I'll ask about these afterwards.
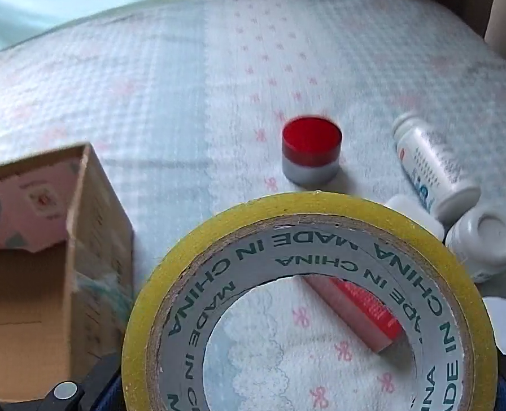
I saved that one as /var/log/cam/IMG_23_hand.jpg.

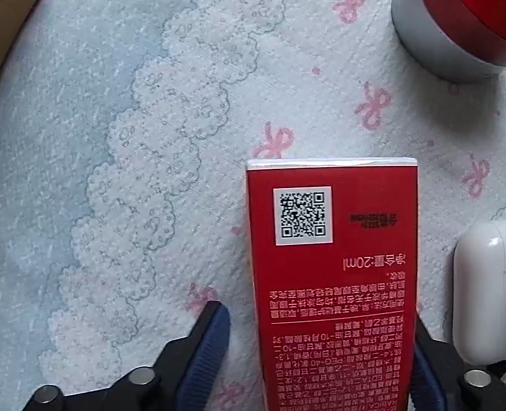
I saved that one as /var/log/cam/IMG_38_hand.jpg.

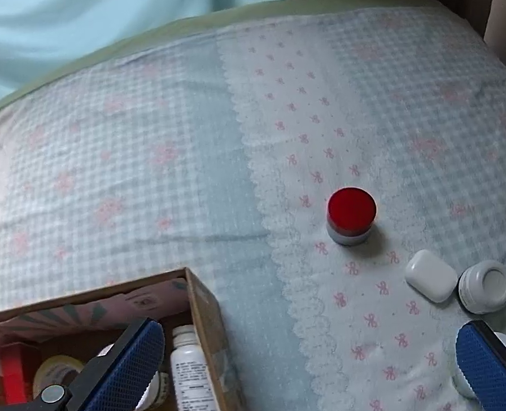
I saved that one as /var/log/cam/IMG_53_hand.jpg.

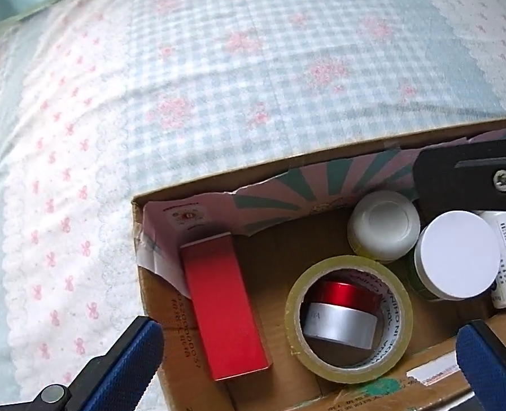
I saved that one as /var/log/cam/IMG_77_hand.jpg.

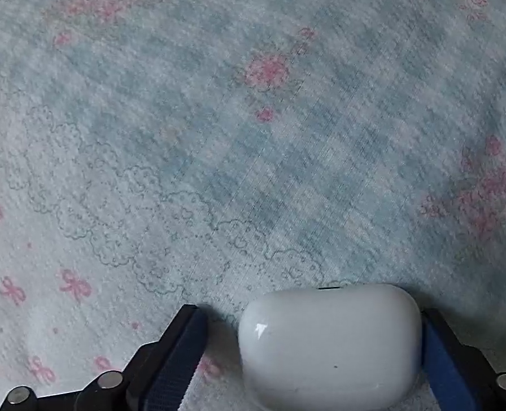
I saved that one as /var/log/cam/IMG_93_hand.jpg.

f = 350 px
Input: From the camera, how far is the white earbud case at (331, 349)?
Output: Its depth is about 87mm.
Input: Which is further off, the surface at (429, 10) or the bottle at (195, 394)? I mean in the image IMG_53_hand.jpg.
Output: I'd go with the surface at (429, 10).
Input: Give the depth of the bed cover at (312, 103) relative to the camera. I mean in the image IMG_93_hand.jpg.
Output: 105mm or so.
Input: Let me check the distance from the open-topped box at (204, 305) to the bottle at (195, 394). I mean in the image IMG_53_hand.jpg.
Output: Best guess: 85mm.
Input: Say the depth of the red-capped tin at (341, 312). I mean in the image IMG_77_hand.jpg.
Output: That's 224mm.
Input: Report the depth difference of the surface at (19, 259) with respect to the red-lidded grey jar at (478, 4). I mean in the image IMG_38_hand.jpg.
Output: Roughly 36mm farther from the camera.
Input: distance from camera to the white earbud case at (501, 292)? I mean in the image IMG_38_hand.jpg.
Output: Looks like 99mm.
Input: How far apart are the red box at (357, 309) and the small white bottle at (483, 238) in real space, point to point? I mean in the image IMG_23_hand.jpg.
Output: I get 111mm.
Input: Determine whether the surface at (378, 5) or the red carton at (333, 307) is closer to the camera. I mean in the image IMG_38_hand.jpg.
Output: The red carton at (333, 307), I think.
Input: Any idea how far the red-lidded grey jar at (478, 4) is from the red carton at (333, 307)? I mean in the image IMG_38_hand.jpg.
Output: Around 101mm, point to point.
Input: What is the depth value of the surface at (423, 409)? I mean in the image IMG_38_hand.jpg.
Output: Depth: 73mm.
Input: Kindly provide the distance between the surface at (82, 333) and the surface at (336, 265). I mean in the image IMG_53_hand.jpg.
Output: I'd say 310mm.
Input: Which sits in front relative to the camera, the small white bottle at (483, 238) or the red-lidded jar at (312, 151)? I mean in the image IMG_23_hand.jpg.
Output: The small white bottle is the nearer one.
